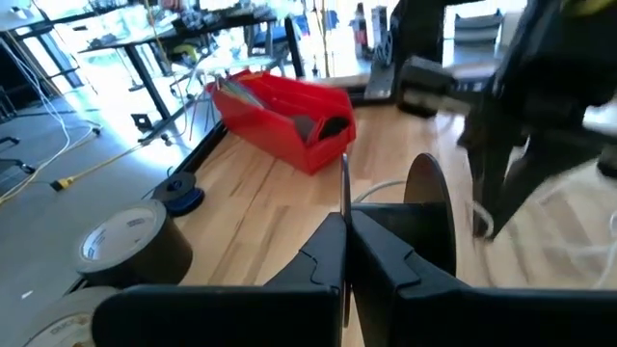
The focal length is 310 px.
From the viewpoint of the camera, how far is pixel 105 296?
0.313m

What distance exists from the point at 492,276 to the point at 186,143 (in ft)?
9.253

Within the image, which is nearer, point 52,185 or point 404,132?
point 404,132

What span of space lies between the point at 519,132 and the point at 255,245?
0.308 meters

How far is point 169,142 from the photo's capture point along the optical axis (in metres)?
2.841

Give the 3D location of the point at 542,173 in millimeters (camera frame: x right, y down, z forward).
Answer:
(152, -2, 203)

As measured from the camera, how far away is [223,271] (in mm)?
378

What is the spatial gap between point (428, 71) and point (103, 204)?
2.504 m

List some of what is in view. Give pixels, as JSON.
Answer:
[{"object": "white cord", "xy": [374, 189]}, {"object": "puck", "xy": [431, 217]}]

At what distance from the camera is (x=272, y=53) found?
301.0 cm

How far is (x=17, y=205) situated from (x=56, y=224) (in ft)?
2.068

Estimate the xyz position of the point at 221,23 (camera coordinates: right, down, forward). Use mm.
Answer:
(-609, -1033, 2089)

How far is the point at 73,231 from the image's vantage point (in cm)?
197.7

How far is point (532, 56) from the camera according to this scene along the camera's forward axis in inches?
6.99

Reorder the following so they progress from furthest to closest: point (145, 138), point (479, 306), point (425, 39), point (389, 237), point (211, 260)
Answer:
point (145, 138), point (425, 39), point (211, 260), point (389, 237), point (479, 306)

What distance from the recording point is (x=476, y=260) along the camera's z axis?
0.319 m

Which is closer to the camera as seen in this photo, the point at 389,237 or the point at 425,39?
the point at 389,237

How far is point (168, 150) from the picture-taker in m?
2.716
